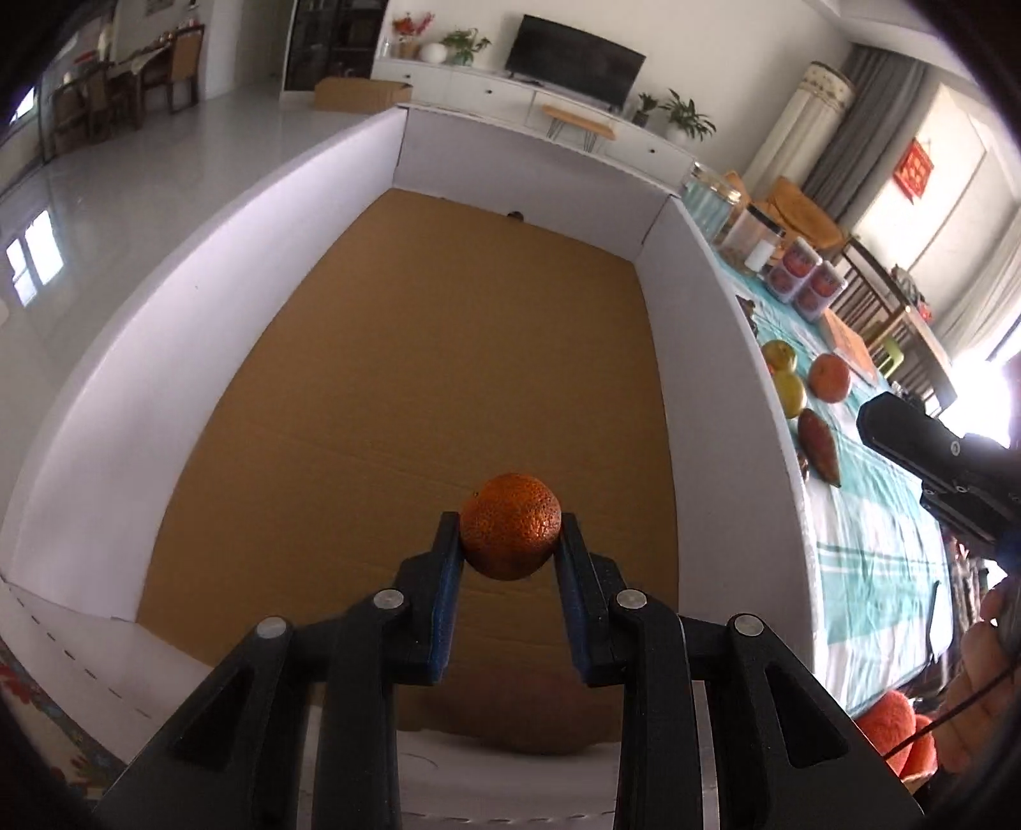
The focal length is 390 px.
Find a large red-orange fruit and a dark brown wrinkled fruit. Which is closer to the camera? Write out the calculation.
Large red-orange fruit: at (512, 520), depth ≈ 10.3 cm
Dark brown wrinkled fruit: at (817, 442), depth ≈ 31.3 cm
Depths: 10.3 < 31.3
Closer: large red-orange fruit
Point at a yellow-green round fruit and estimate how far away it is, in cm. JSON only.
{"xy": [792, 393], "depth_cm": 31.8}
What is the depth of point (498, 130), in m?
0.31
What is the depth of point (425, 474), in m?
0.20
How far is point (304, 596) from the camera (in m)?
0.15
